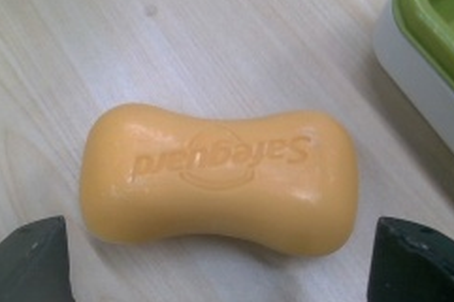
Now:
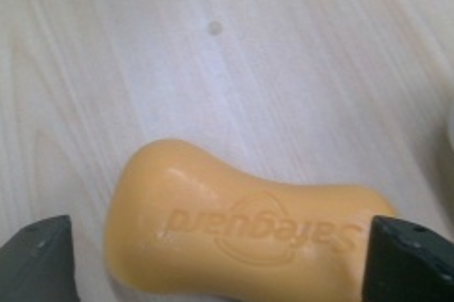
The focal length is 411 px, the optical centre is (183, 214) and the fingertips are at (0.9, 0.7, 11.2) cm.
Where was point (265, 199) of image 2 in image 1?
[218, 131]
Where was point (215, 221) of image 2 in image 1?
[177, 158]
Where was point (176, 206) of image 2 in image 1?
[138, 153]
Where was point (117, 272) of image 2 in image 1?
[97, 231]
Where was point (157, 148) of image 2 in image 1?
[113, 112]
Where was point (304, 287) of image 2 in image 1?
[269, 200]
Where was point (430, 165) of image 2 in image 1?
[368, 88]
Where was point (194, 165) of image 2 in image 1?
[149, 117]
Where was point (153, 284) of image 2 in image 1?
[132, 232]
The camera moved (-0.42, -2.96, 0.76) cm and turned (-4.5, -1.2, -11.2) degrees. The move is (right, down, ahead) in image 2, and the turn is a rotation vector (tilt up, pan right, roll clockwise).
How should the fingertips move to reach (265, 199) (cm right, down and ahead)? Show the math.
Same point in image 1: (218, 131)
Lens distortion: small
With the camera's turn undone = (218, 131) rotated by (4.5, 1.2, 11.2) degrees = (246, 106)
Shift in y = 106 - 199 = -93 px
Pixels from centre = 106 - 214 = -108 px
Depth = (focal length * move down - pixels from centre * move ahead) / shift = (411 * (-2.96) - (-108) * 0.76) / (-93) = (-1216.56 - (-82.08)) / (-93) = -1134.48 / (-93) = 12.2 cm
Right of the camera = (x - centre x) * depth / focal length = (265 - 183) * 12.2 / 411 = 2.4 cm
Down from the camera = (y - centre y) * depth / focal length = (199 - 214) * 12.2 / 411 = -0.4 cm
Offset = (right, down, depth) - fingertips = (2.4, -0.4, 12.2) - (0.9, 0.7, 11.2) = (1.5, -1.1, 1.0) cm
Between the fingers? maybe
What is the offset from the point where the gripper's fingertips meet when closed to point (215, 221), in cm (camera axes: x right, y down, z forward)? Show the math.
Same point in image 1: (177, 158)
Lens distortion: small
With the camera's turn undone = (177, 158) rotated by (4.5, 1.2, 11.2) degrees = (200, 126)
Shift in y = 126 - 221 = -95 px
Pixels from centre = 126 - 214 = -88 px
Depth = (focal length * move down - pixels from centre * move ahead) / shift = (411 * (-2.96) - (-88) * 0.76) / (-95) = (-1216.56 - (-66.88)) / (-95) = -1149.68 / (-95) = 12.1 cm
Right of the camera = (x - centre x) * depth / focal length = (215 - 183) * 12.1 / 411 = 0.9 cm
Down from the camera = (y - centre y) * depth / focal length = (221 - 214) * 12.1 / 411 = 0.2 cm
Offset = (right, down, depth) - fingertips = (0.9, 0.2, 12.1) - (0.9, 0.7, 11.2) = (0.0, -0.5, 0.9) cm
Between the fingers? maybe
